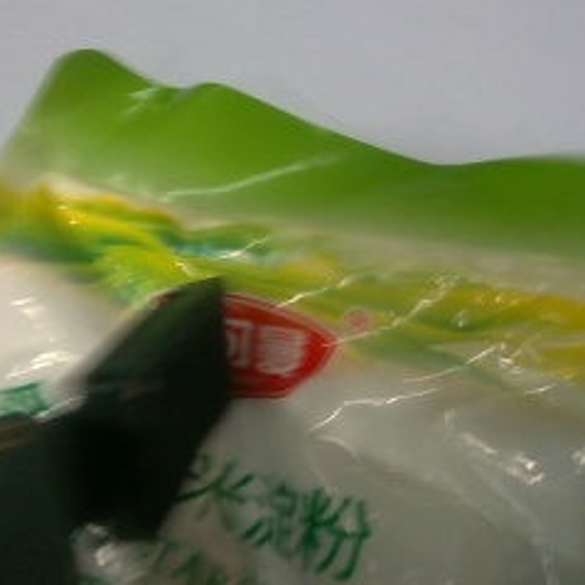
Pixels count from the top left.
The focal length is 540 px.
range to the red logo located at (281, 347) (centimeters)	8.4
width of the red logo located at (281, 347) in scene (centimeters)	1.7
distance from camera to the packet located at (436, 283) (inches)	3.4
